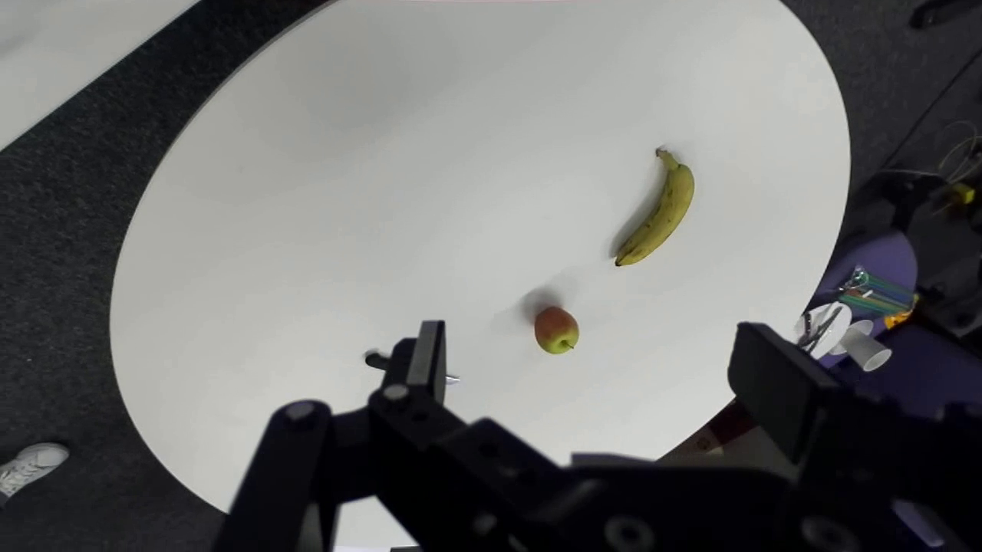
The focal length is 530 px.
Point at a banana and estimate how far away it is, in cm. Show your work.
Location: (649, 236)
Opposite edges: (642, 259), (678, 163)
Size in the image = √((678 − 642)² + (259 − 163)²) = 103 px
Physical size ≈ 14.7 cm
Distance = focal length × physical size ÷ size in the image = 530 × 14.7 ÷ 103 = 75.6 cm
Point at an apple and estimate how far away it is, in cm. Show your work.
Location: (557, 328)
Opposite edges: (556, 307), (556, 353)
Size in the image = 353 − 307 = 46 px
Physical size ≈ 7.1 cm
Distance = focal length × physical size ÷ size in the image = 530 × 7.1 ÷ 46 = 81.8 cm
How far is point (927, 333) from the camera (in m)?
1.69
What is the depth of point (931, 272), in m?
2.20
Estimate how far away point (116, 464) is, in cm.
174.5
